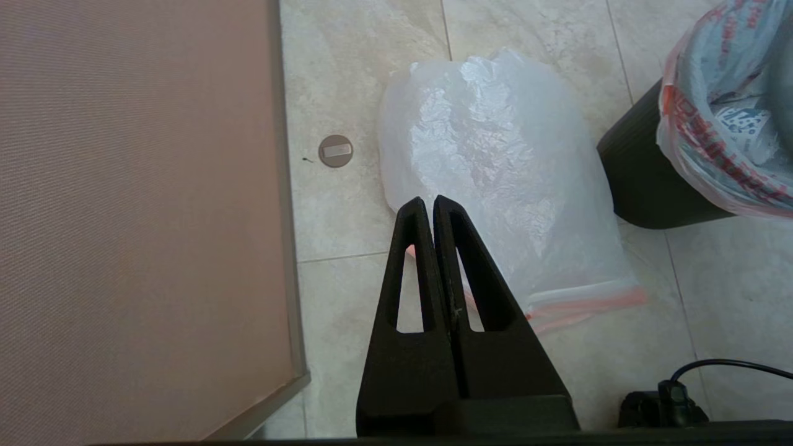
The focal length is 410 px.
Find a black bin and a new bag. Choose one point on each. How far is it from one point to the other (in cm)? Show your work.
Black bin: pixel (637, 186), depth ~ 57.5 cm
New bag: pixel (502, 174), depth ~ 54.0 cm
Offset in the image plane ~ 20.5 cm
Depth offset = 57.5 - 54.0 = 3.5 cm
Distance = sqrt(offset in the image plane**2 + depth offset**2) = sqrt(20.5**2 + 3.5**2) = 20.8 cm
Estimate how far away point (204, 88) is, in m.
0.408
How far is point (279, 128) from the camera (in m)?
0.664
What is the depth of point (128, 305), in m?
0.277
